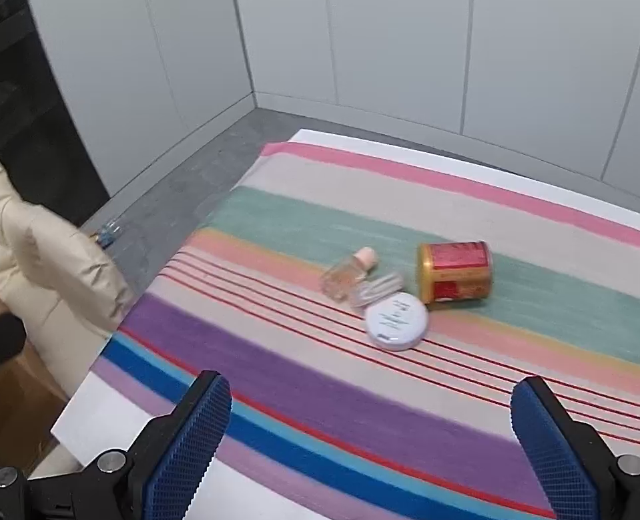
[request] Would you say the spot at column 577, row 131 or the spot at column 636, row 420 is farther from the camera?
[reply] The spot at column 577, row 131.
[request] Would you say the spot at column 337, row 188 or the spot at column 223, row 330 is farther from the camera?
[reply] The spot at column 337, row 188.
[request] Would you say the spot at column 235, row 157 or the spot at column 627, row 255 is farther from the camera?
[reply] The spot at column 235, row 157.
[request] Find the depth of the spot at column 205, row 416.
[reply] Approx. 97 millimetres.
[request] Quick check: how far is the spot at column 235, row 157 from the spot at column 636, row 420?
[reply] Approx. 1410 millimetres.
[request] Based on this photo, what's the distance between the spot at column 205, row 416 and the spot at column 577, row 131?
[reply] Approx. 1211 millimetres.
